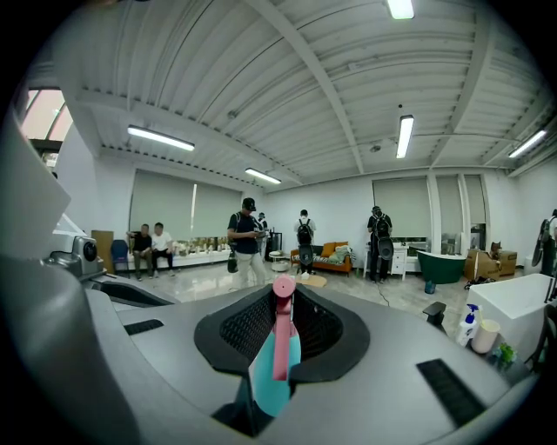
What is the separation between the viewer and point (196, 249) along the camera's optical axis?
10.909 ft

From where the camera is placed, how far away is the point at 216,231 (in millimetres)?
3974

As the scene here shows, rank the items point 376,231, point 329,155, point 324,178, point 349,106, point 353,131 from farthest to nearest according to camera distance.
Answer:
point 324,178 → point 329,155 → point 376,231 → point 353,131 → point 349,106

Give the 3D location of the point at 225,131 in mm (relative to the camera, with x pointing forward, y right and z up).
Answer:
(1953, -998, 1589)

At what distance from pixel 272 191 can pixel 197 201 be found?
2.736 metres

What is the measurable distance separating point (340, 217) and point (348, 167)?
1.424 metres

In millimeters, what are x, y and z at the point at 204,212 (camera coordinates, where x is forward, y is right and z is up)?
(3676, -2398, 275)

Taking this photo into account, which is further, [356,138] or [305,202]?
[305,202]

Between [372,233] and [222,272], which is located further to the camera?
[222,272]

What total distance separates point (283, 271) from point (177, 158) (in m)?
4.083

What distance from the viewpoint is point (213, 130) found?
185.5cm

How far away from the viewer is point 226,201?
4237 millimetres

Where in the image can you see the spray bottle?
[268, 379]

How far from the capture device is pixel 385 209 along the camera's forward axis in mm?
2924

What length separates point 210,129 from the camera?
180.3 cm

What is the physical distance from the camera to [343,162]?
9.684ft

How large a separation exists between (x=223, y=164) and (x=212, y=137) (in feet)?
4.642

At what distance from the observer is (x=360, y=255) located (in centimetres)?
316.7
